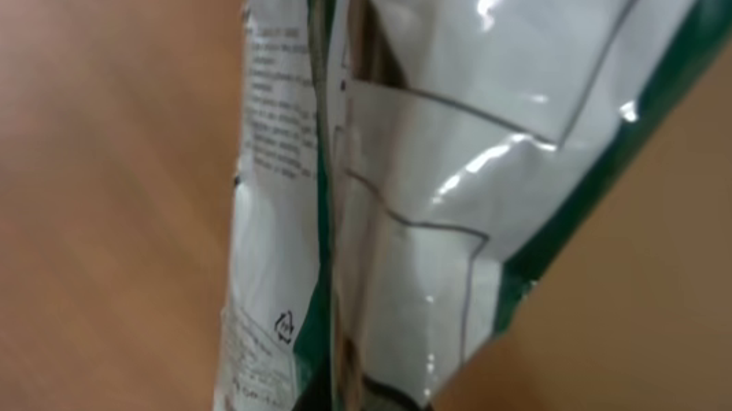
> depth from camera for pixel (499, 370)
54.8 centimeters.
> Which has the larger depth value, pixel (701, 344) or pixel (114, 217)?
Pixel (701, 344).
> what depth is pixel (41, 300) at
27.7 centimeters.
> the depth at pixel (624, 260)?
40.5 centimeters.
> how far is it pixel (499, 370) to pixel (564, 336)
9.1 centimeters.
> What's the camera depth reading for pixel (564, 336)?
50.8 centimeters.
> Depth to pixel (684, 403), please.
44.7 centimeters.
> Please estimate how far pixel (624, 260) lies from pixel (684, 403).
17.6 centimeters.
